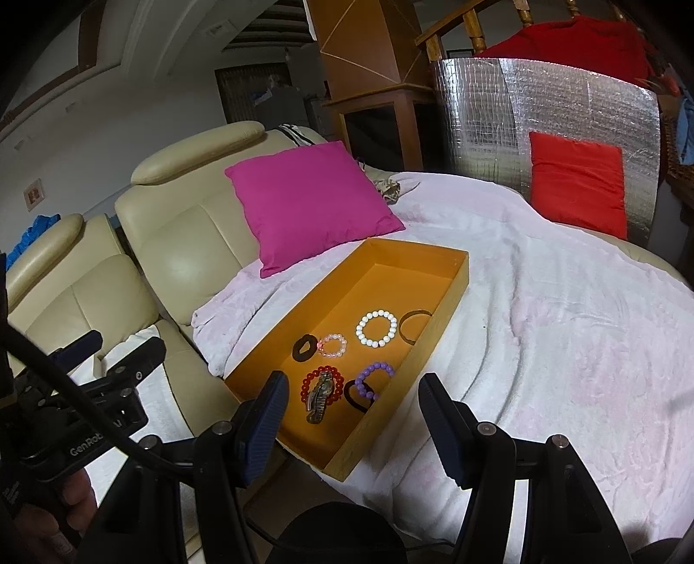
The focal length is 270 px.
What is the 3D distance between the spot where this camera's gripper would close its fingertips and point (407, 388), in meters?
0.19

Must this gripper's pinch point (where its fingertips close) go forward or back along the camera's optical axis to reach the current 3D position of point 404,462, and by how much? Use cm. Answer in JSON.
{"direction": "forward", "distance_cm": 12.1}

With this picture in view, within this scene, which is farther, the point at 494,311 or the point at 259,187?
the point at 259,187

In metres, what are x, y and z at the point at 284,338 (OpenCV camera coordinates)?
(-0.101, 0.049, 0.396)

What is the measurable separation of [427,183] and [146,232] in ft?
2.87

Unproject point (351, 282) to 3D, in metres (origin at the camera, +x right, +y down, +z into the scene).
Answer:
(0.001, -0.043, 0.486)

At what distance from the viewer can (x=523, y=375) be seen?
0.27m

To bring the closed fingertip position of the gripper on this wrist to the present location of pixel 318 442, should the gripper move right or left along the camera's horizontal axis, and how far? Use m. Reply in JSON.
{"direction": "left", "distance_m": 0.039}

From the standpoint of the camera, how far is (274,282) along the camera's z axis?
59.2cm

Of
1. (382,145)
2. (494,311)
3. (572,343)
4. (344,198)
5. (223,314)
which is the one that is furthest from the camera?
(382,145)

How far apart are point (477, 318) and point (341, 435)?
256mm

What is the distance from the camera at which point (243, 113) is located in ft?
10.89

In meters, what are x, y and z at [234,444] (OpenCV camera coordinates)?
(-0.038, 0.045, 0.073)

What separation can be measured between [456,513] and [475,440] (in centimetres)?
22.6

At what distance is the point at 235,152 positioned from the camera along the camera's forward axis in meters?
0.76

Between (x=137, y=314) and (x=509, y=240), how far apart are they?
1.02 metres

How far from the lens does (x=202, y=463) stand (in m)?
0.06

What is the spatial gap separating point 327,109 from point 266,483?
1445 mm

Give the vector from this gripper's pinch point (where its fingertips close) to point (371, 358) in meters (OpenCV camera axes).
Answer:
(0.026, 0.033, 0.226)

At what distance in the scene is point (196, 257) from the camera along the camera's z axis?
60.5 centimetres

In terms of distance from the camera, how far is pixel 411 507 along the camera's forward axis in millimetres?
232

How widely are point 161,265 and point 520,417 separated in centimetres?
81.1

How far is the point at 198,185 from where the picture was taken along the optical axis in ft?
2.21

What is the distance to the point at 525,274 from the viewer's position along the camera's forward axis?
419mm

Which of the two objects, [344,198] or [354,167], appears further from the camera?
[354,167]

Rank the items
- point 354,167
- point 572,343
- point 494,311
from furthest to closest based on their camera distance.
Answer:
point 354,167 > point 494,311 > point 572,343
